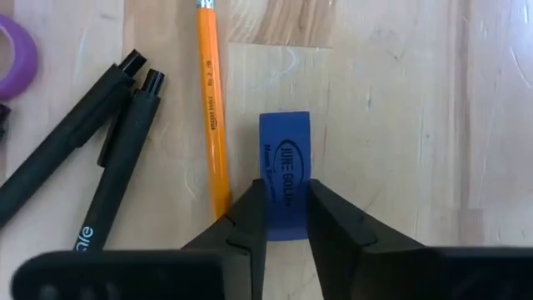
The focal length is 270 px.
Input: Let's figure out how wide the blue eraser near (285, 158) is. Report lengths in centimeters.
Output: 1.8 centimeters
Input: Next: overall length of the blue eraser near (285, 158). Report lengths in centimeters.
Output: 4.7 centimeters
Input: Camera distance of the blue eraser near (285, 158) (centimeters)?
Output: 9.9 centimeters
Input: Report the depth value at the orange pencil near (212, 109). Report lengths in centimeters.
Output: 10.2 centimeters
